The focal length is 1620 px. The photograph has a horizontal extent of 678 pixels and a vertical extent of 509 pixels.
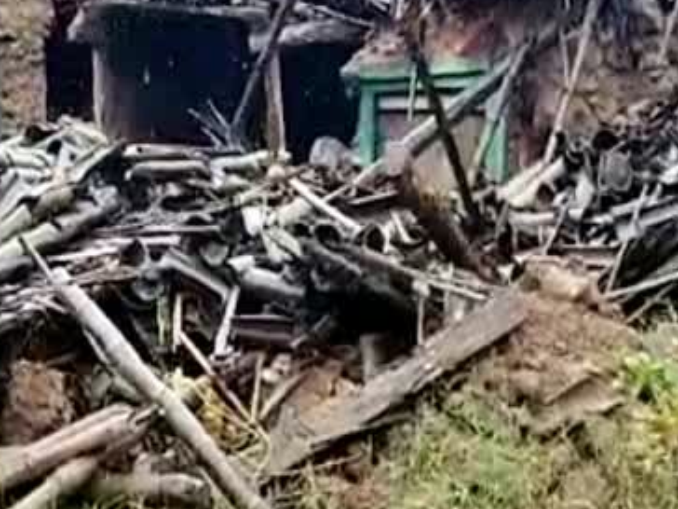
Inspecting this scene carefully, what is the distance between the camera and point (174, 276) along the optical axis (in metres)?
7.27

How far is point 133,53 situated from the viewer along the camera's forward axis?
15652 mm

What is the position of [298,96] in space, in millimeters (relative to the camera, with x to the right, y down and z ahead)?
(-405, -1605, 16427)

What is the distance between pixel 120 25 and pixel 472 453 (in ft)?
32.5

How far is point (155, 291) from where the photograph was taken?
7.17m

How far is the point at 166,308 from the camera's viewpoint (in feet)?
23.4

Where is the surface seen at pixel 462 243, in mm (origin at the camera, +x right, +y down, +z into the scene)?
(563, -52, 7458)

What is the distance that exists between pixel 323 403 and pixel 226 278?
1.03 metres

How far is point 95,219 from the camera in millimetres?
7882

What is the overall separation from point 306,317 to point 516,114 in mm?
5845

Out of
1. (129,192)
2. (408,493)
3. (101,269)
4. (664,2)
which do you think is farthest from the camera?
(664,2)

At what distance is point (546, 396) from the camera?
6043 mm

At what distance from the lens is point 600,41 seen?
1203 centimetres

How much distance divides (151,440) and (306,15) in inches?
341

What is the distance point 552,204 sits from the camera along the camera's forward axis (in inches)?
376

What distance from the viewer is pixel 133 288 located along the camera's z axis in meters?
7.13

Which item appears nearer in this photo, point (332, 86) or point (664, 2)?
point (664, 2)

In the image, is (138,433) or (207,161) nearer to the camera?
(138,433)

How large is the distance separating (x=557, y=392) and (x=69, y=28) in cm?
942

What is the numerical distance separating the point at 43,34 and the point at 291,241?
7126 mm

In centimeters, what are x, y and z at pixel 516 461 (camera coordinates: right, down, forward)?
(63, 73, 584)

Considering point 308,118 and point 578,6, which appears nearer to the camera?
point 578,6

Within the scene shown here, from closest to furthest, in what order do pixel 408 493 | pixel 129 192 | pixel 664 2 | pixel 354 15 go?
pixel 408 493 < pixel 129 192 < pixel 664 2 < pixel 354 15
